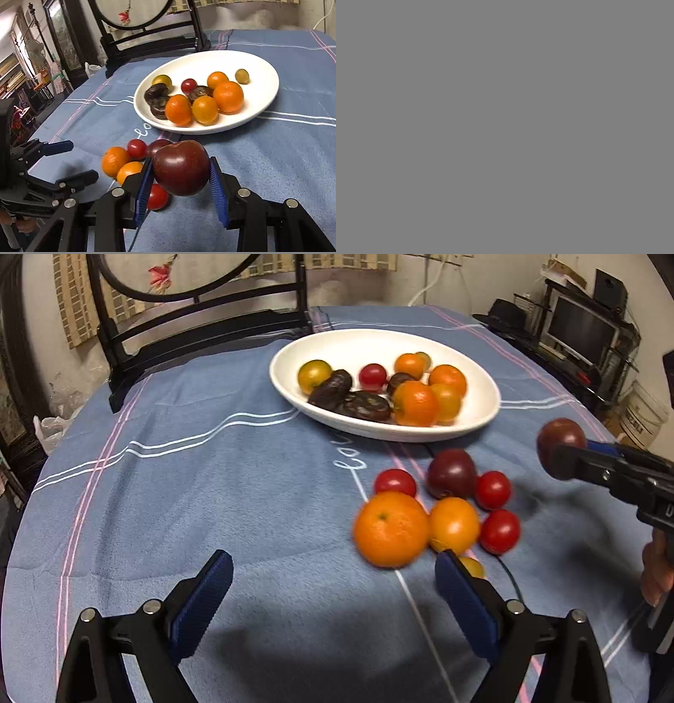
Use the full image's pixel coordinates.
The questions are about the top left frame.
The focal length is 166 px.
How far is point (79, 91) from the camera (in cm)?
51.5
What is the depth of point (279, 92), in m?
0.25
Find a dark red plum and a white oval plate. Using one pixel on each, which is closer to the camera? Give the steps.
Dark red plum: at (182, 170), depth ≈ 10.0 cm
White oval plate: at (257, 90), depth ≈ 25.6 cm
Comparison: 10.0 < 25.6
Answer: dark red plum
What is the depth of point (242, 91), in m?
0.22
